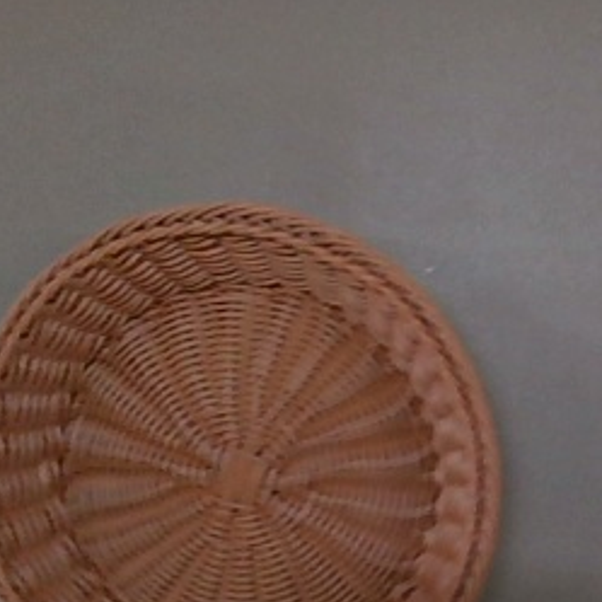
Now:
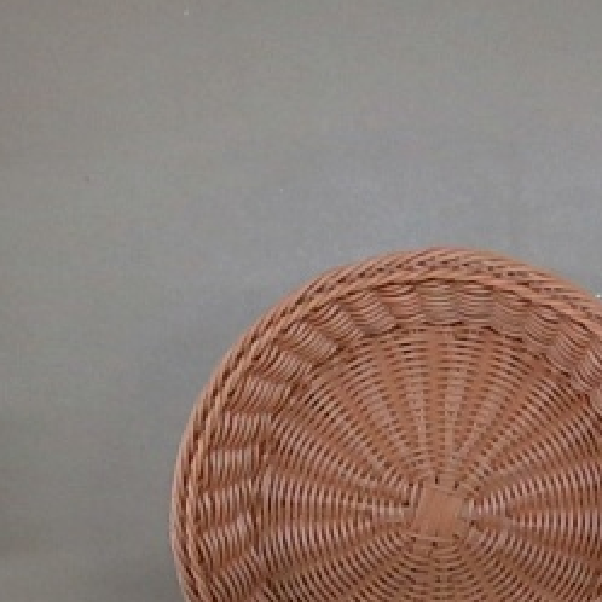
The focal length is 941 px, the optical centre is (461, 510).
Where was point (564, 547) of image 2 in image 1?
[368, 528]
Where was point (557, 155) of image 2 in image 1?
[395, 122]
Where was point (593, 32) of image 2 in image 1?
out of view
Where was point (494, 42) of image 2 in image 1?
[339, 1]
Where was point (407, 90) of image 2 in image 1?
[247, 45]
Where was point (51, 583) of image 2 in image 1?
out of view
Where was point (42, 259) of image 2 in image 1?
out of view
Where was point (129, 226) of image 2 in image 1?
out of view
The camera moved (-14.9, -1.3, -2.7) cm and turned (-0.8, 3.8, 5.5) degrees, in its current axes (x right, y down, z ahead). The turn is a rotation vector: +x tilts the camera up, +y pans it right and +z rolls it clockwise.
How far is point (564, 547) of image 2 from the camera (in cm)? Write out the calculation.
In image 1: (368, 528)
Lens distortion: small
Corrected for the turn = (368, 528) rotated by (0.8, -3.8, -5.5) degrees = (306, 527)
Shift in x = 306 - 564 = -258 px
Pixels from centre = 306 - 461 = -155 px
Depth = (focal length × move right - pixels from centre × move ahead) / shift = (941 × (-14.9) - (-155) × (-2.7)) / (-258) = (-14020.9 - 418.5) / (-258) = -14439.4 / (-258) = 56.0 cm
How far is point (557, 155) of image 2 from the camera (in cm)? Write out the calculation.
In image 1: (395, 122)
Lens distortion: small
Corrected for the turn = (395, 122) rotated by (0.8, -3.8, -5.5) degrees = (293, 115)
Shift in x = 293 - 557 = -264 px
Pixels from centre = 293 - 461 = -168 px
Depth = (focal length × move right - pixels from centre × move ahead) / shift = (941 × (-14.9) - (-168) × (-2.7)) / (-264) = (-14020.9 - 453.6) / (-264) = -14474.5 / (-264) = 54.8 cm
